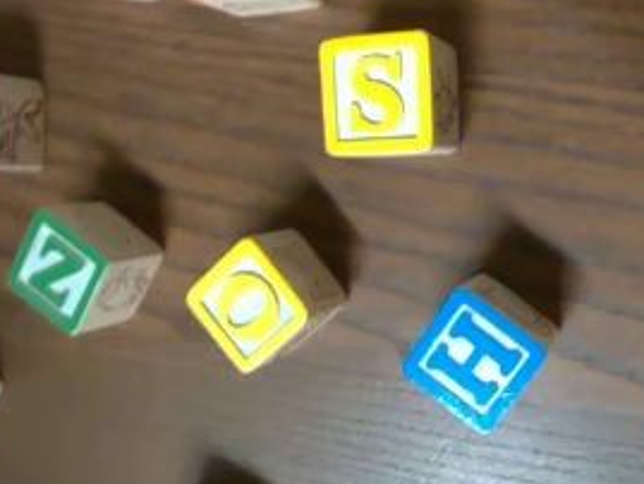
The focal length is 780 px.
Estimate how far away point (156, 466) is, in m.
0.283
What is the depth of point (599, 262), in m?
0.224
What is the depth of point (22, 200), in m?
0.274
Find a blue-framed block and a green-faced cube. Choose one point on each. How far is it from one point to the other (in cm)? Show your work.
Blue-framed block: at (472, 360), depth ≈ 20.9 cm
Green-faced cube: at (89, 259), depth ≈ 23.6 cm
Offset in the image plane ≈ 11.9 cm
Depth offset = 23.6 - 20.9 = 2.7 cm
Total distance = √(offset in the image plane² + depth offset²) = √(11.9² + 2.7²) = 12.2 cm
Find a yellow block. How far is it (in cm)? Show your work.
Pixel: (377, 65)
Edge pixels: (374, 33), (382, 155)
Apparent size = √((382 - 374)² + (155 - 33)²) = 122 px
Physical size ≈ 3.0 cm
Distance = focal length · physical size / apparent size = 780 · 3.0 / 122 = 19.2 cm
